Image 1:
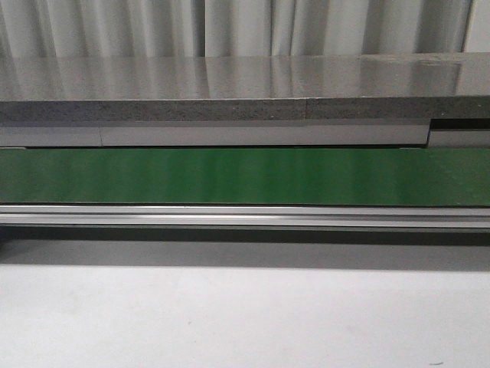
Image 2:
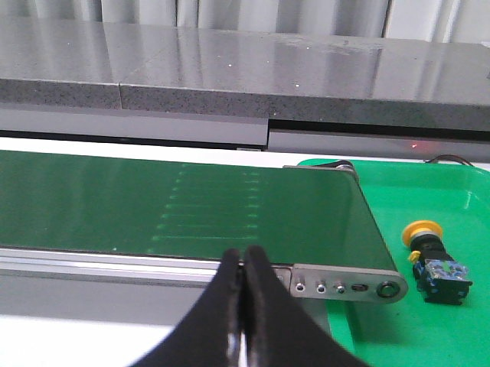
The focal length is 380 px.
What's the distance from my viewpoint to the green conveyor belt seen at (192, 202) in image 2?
That's 0.34 meters.
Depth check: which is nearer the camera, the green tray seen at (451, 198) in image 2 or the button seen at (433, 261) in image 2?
The button is closer.
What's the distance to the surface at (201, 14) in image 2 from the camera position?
Approximately 1.07 meters.
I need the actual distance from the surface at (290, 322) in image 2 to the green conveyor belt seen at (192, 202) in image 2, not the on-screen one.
Roughly 0.27 meters.
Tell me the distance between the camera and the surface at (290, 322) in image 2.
I'd estimate 0.07 meters.
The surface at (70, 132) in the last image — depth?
Maybe 0.60 meters.
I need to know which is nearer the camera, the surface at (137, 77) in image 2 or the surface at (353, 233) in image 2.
That would be the surface at (353, 233) in image 2.
